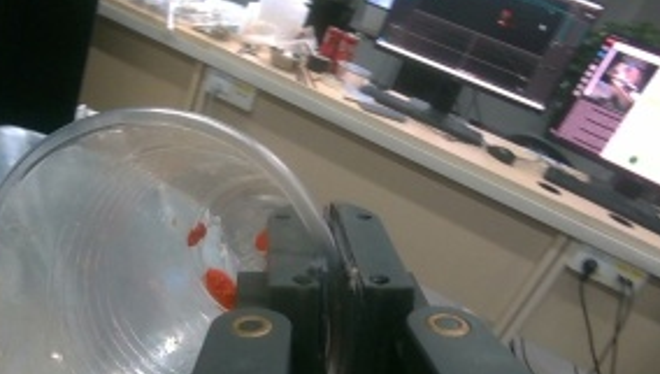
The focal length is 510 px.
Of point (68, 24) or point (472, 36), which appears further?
point (472, 36)

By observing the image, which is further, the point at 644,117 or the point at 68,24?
the point at 644,117

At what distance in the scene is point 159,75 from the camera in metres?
1.583

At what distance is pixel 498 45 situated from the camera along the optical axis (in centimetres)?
162.5

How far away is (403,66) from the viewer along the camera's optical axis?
69.32 inches

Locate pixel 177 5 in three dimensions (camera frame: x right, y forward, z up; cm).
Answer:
(-47.5, 155.1, 56.5)

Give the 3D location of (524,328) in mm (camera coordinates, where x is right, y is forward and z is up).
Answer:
(540, 1470, -400)

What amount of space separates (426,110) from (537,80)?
0.333m

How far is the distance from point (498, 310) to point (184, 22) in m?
1.273

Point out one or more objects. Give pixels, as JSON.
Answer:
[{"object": "clear plastic cup", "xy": [128, 268]}]

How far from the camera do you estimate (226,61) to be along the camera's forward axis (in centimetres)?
148.2

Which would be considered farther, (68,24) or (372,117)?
(372,117)

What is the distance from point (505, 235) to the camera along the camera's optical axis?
4.655ft

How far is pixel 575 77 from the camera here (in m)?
1.603

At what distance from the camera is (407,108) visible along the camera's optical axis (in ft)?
5.359

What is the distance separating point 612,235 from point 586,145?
38.4cm

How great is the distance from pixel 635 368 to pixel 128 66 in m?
1.713

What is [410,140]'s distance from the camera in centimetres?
140.5
